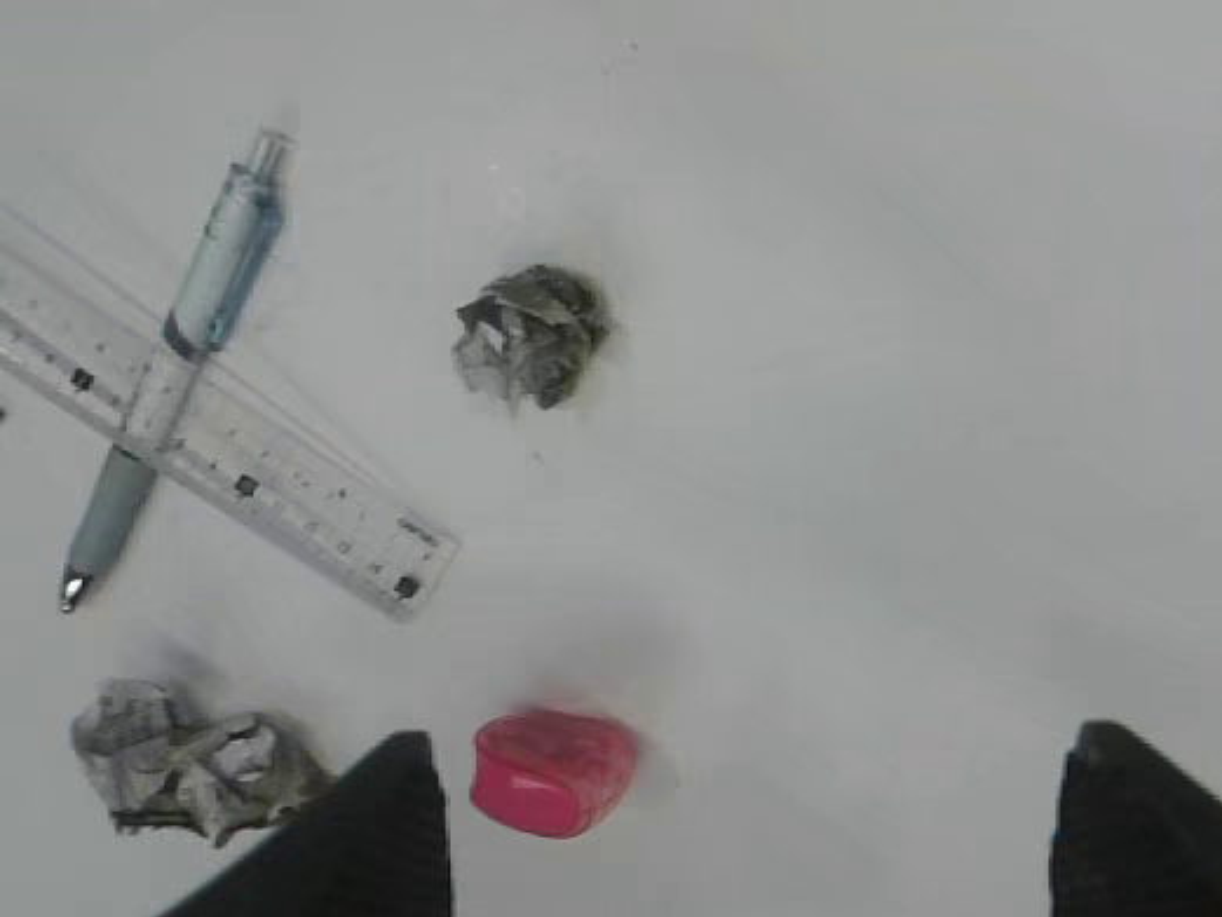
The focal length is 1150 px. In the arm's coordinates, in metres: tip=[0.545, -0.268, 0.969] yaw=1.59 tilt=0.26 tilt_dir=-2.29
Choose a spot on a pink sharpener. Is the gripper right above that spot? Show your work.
Pink sharpener: pixel (557, 772)
Going straight down, the gripper lands at: (864, 444)
Offset right in the image ≈ -0.072 m
Offset up in the image ≈ -0.080 m
Image right, in the arm's axes = (cos(yaw), sin(yaw)) = (cos(1.59), sin(1.59)) = (-0.019, 1.000)
Image up, in the arm's axes = (-sin(yaw), cos(yaw)) = (-1.000, -0.019)
Move = offset right · image right + offset up · image up = -0.072 · (-0.019, 1.000) + (-0.080) · (-1.000, -0.019) = (0.081, -0.070) m
Goal = tip + move = (0.545, -0.268) + (0.081, -0.070) = (0.626, -0.338) m
Distance to move = √(0.081² + (-0.070)²) = 0.107 m
Lined up (within 0.02 m)? 0.107 ≥ 0.02, so no
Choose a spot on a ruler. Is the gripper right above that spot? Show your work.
Ruler: pixel (282, 479)
Going straight down, the gripper lands at: (864, 444)
Offset right in the image ≈ -0.157 m
Offset up in the image ≈ -0.015 m
Image right, in the arm's axes = (cos(yaw), sin(yaw)) = (cos(1.59), sin(1.59)) = (-0.019, 1.000)
Image up, in the arm's axes = (-sin(yaw), cos(yaw)) = (-1.000, -0.019)
Move = offset right · image right + offset up · image up = -0.157 · (-0.019, 1.000) + (-0.015) · (-1.000, -0.019) = (0.018, -0.157) m
Goal = tip + move = (0.545, -0.268) + (0.018, -0.157) = (0.563, -0.425) m
Distance to move = √(0.018² + (-0.157)²) = 0.158 m
Lined up (within 0.02 m)? 0.158 ≥ 0.02, so no
